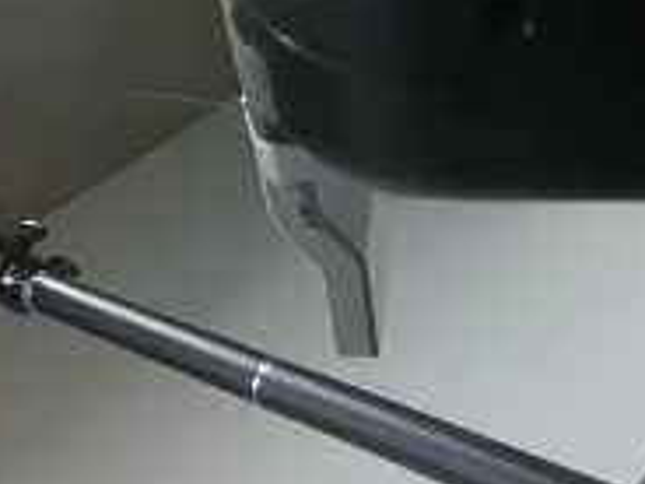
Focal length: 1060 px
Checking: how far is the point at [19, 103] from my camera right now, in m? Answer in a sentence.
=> In camera coordinates, the point at [19, 103] has a depth of 2.555 m.
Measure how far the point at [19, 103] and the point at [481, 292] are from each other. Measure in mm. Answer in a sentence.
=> The estimated distance from the point at [481, 292] to the point at [19, 103] is 1276 mm.
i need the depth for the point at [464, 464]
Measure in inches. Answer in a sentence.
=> Seen from the camera, the point at [464, 464] lies at a depth of 20.3 in.
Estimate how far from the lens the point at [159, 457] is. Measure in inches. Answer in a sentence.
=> The z-distance from the camera to the point at [159, 457] is 68.5 in.
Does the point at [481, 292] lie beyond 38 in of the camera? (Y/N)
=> Y.
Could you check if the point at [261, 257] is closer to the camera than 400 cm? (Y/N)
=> Y.
